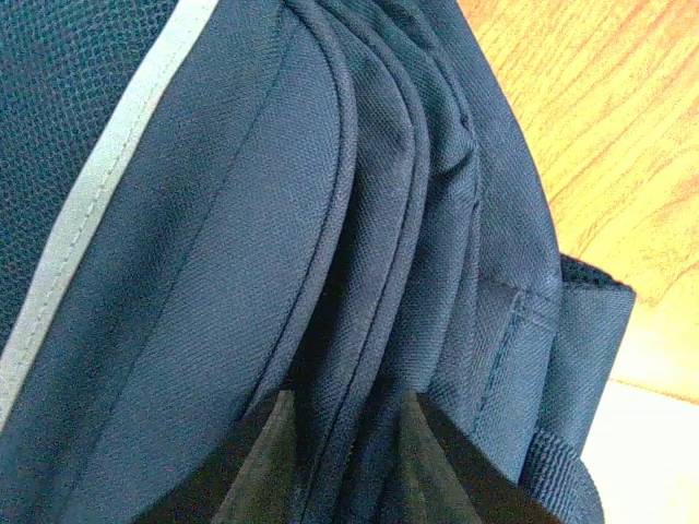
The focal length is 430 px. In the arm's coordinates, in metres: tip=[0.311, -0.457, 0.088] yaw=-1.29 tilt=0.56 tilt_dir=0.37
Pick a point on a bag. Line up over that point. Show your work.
Bag: pixel (295, 302)
Where the gripper would land: (348, 418)
Gap right in the image ≈ -0.011 m
Gap up in the image ≈ 0.025 m
Image right, in the arm's axes = (cos(yaw), sin(yaw)) = (cos(-1.29), sin(-1.29)) = (0.277, -0.961)
Image up, in the arm's axes = (-sin(yaw), cos(yaw)) = (0.961, 0.277)
Move = gap right × image right + gap up × image up = -0.011 × (0.277, -0.961) + 0.025 × (0.961, 0.277) = (0.021, 0.017) m
Goal = tip + move = (0.311, -0.457) + (0.021, 0.017) = (0.332, -0.440) m
Distance to move = √(0.021² + 0.017²) = 0.027 m
Lined up already (within 0.02 m)? 0.027 ≥ 0.02, so no
